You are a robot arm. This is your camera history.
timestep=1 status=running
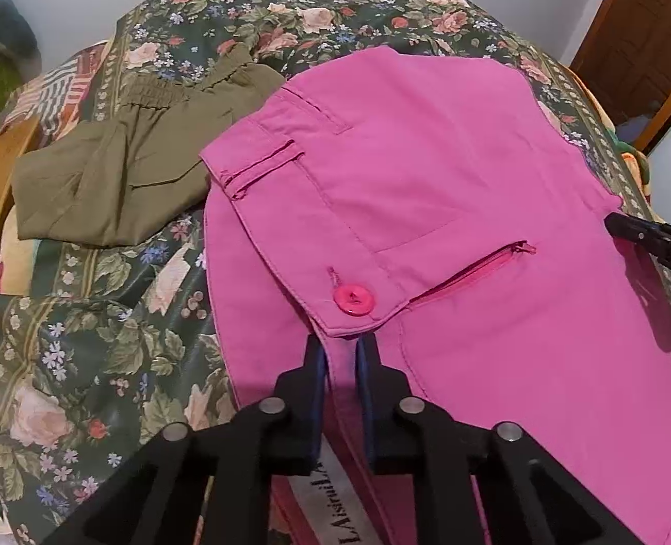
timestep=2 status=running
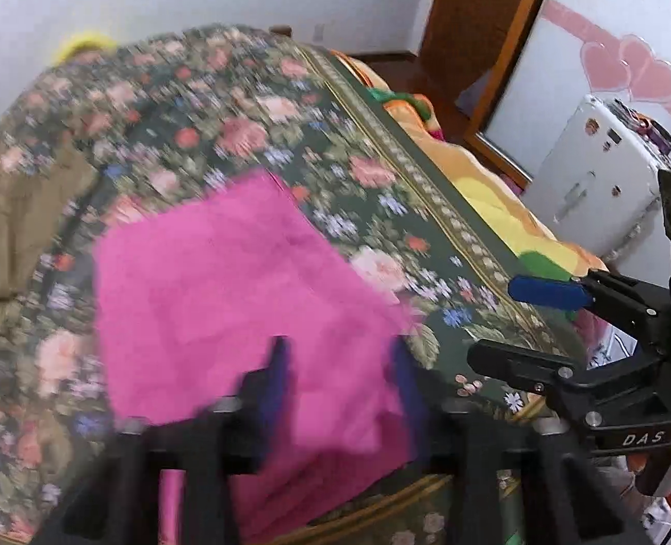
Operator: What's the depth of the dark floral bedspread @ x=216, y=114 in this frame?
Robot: 33.7 cm
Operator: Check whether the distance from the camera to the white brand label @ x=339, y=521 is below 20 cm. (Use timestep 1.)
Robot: Yes
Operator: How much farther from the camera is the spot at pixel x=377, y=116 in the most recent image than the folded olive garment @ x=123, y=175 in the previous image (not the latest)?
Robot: 15.7 cm
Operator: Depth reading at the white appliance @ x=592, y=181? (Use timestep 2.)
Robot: 67.3 cm
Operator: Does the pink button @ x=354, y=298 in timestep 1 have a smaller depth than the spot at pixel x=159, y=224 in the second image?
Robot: Yes
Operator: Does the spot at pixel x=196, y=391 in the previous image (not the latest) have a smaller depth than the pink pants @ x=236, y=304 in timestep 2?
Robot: Yes
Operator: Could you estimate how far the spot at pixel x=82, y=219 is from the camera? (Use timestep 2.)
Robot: 25.0 cm
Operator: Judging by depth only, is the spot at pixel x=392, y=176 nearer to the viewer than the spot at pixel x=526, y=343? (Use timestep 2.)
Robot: No
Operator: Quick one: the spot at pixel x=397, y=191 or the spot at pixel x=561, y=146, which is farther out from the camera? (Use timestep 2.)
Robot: The spot at pixel x=561, y=146
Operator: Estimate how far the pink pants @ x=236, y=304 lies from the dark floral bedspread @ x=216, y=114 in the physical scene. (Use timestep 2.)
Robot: 26.6 cm
